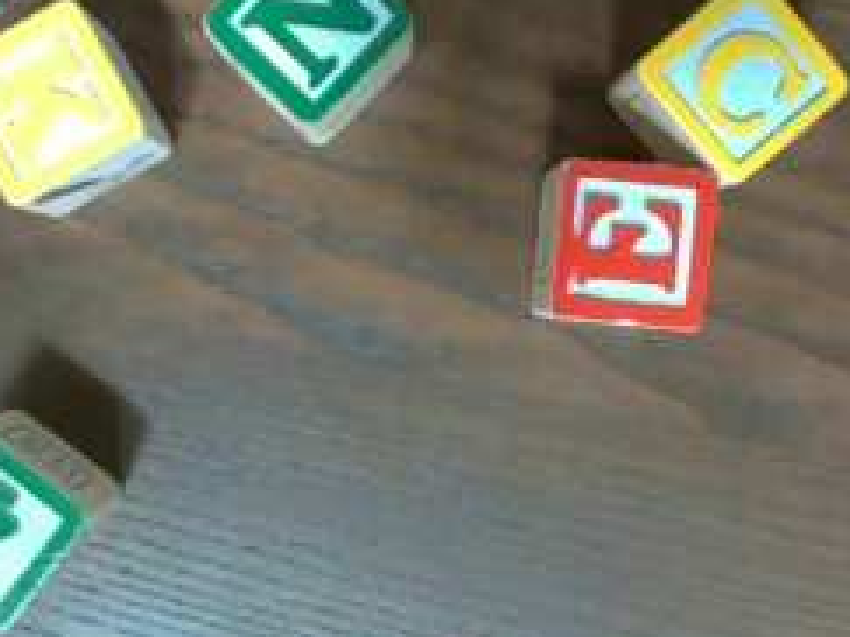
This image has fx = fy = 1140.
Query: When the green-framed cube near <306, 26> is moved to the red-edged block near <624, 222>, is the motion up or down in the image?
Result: down
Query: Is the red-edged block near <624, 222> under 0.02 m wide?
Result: no
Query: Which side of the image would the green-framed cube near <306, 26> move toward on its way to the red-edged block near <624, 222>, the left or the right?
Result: right
